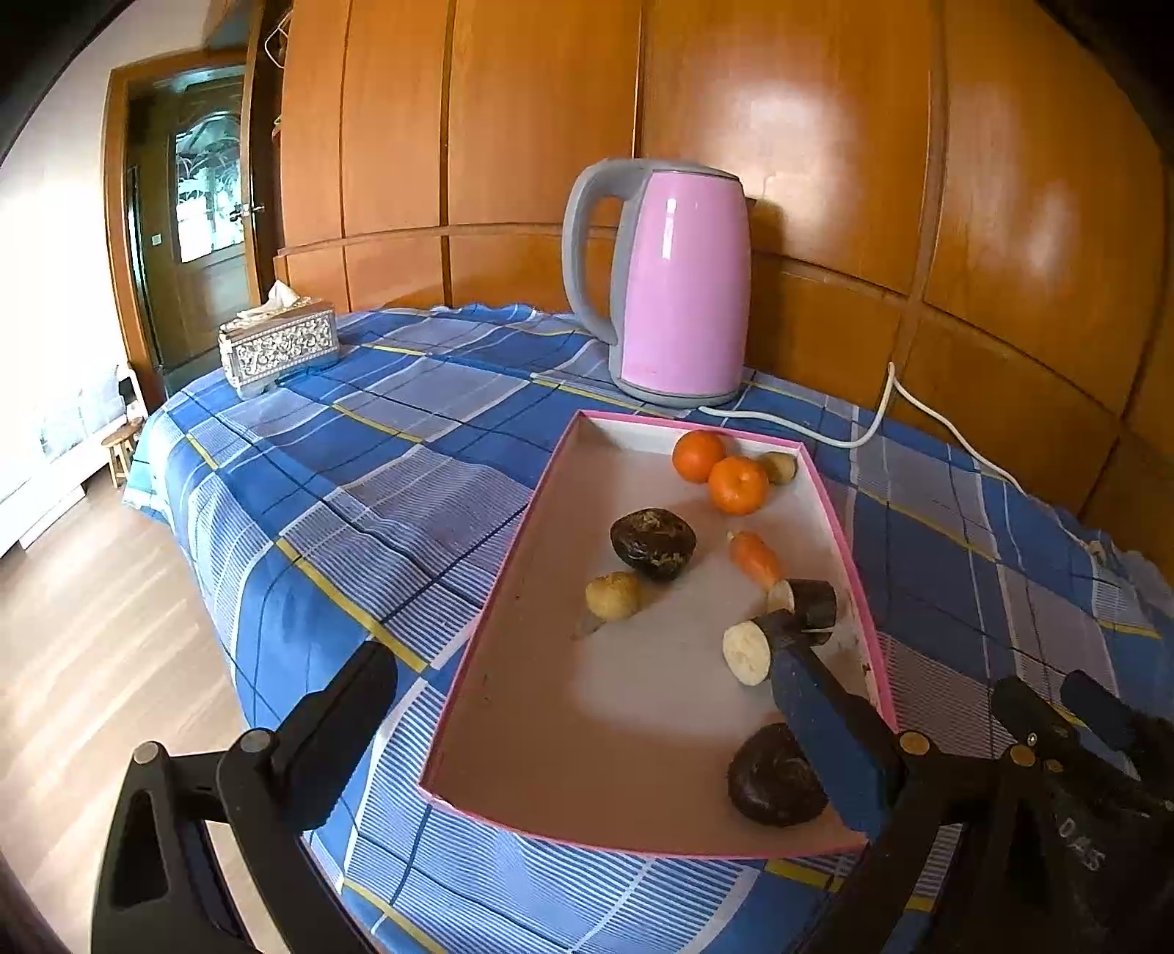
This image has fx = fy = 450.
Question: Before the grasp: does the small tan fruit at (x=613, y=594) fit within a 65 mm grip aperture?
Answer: yes

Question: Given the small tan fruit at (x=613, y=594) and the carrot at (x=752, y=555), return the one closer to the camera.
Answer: the small tan fruit

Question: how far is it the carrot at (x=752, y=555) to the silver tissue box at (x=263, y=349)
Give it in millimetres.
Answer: approx. 612 mm

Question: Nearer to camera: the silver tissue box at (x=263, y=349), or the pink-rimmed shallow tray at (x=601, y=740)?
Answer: the pink-rimmed shallow tray

